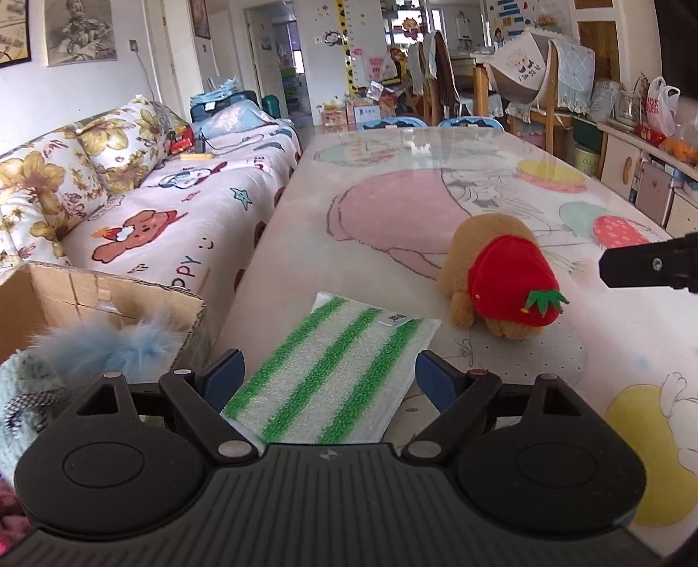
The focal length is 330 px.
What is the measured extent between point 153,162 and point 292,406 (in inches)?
48.98

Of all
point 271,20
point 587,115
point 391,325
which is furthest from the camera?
point 271,20

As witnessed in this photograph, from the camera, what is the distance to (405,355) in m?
0.189

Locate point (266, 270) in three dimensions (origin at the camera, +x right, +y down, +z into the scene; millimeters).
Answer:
(-59, -6, 295)

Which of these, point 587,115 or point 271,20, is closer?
point 587,115

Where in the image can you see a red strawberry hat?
(502, 279)

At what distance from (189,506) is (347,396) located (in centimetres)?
13.8

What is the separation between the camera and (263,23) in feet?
10.663

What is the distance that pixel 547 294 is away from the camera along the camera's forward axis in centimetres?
15.8

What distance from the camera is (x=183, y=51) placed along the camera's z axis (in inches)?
77.50

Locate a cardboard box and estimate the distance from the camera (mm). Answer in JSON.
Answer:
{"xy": [109, 301], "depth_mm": 193}

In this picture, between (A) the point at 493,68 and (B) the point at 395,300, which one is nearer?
(B) the point at 395,300

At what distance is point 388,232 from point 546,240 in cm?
16.5

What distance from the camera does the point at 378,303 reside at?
23.5 centimetres

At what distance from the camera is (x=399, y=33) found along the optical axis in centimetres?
340.4

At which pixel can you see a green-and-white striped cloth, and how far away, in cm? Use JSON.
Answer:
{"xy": [336, 375], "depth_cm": 18.5}

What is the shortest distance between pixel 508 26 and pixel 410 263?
9.777 ft

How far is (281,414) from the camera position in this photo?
0.547 feet

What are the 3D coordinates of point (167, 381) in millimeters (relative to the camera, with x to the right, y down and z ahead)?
(-48, 31, 84)

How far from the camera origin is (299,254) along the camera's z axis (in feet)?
1.012
